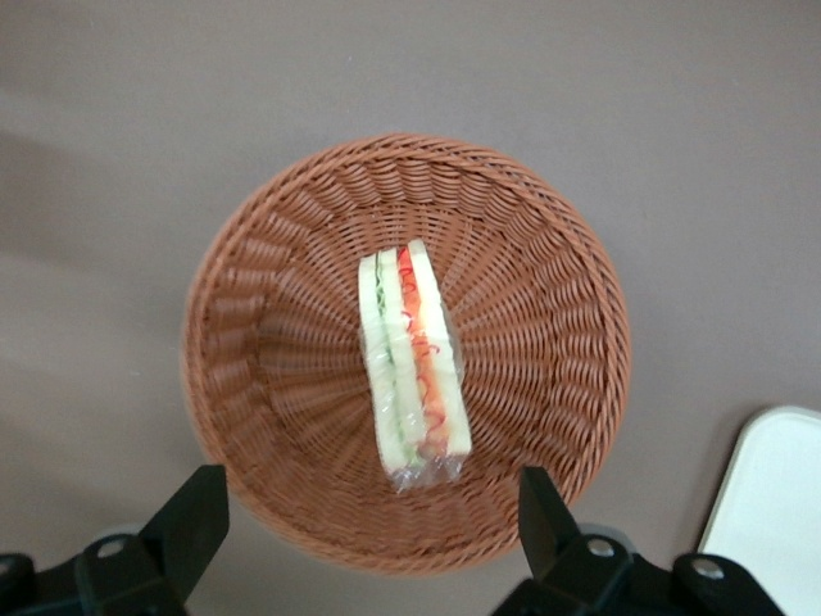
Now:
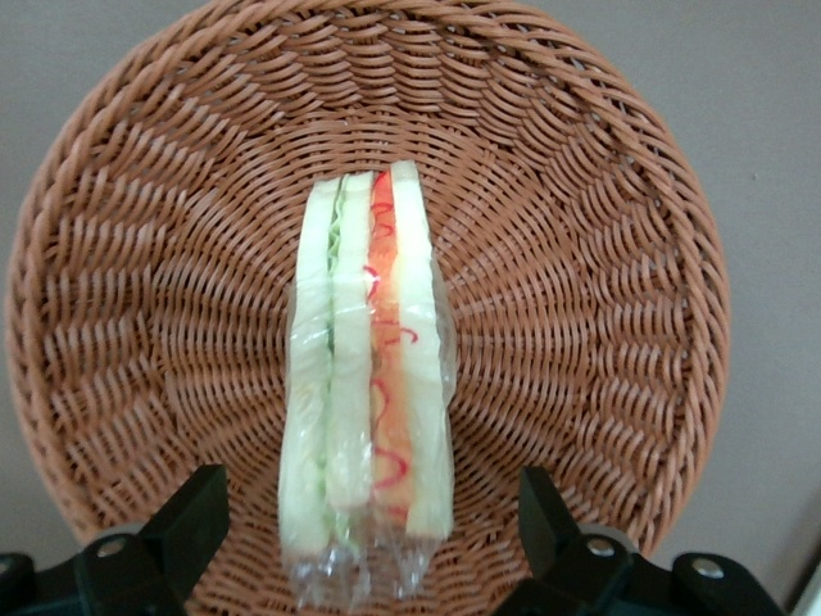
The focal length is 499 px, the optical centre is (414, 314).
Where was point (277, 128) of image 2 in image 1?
[329, 224]
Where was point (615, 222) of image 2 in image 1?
[552, 260]
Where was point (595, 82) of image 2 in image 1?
[527, 184]
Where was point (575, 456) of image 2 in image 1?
[550, 414]
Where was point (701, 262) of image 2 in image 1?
[604, 284]
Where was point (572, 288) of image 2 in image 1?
[533, 303]
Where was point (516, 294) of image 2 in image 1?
[496, 312]
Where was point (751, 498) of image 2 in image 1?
[675, 430]
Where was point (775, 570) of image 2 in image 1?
[698, 477]
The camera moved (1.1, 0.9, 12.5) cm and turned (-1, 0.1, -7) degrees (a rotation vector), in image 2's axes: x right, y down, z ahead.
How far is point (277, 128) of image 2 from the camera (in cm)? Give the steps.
In image 1: (329, 224)
Lens distortion: small
With the camera's turn undone = (329, 224) rotated by (1, -0.1, 7) degrees = (340, 205)
Parallax in y = 205 - 128 = 77 px
Pixels from centre = 205 - 314 = -109 px
Depth = (focal length * move down - pixels from centre * move ahead) / parallax = (499 * 0.9 - (-109) * 12.5) / 77 = (449.1 - (-1362.5)) / 77 = 1811.6 / 77 = 23.5 cm
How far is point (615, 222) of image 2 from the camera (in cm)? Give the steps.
In image 1: (552, 260)
Lens distortion: small
With the camera's turn undone = (552, 260) rotated by (1, -0.1, 7) degrees = (557, 268)
Parallax in x = 557 - 615 = -58 px
Pixels from centre = 557 - 414 = 143 px
Depth = (focal length * move right - pixels from centre * move ahead) / parallax = (499 * 1.1 - 143 * 12.5) / (-58) = (548.9 - 1787.5) / (-58) = -1238.6 / (-58) = 21.4 cm
